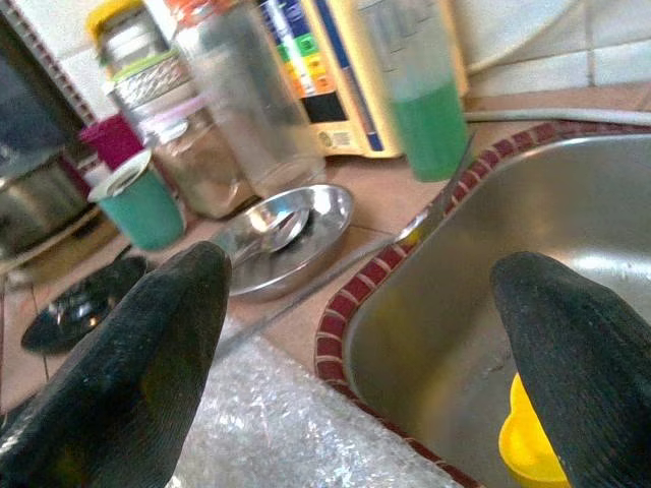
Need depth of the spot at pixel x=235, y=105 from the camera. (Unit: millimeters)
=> ~436 millimeters
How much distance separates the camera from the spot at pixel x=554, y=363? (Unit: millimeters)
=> ~74 millimeters
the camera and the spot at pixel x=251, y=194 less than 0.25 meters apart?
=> no
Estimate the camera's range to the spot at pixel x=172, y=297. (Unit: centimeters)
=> ~7.3 centimeters
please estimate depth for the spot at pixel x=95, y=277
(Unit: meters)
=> ~0.472 meters
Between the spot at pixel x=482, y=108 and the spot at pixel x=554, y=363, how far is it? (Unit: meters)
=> ~0.457 meters
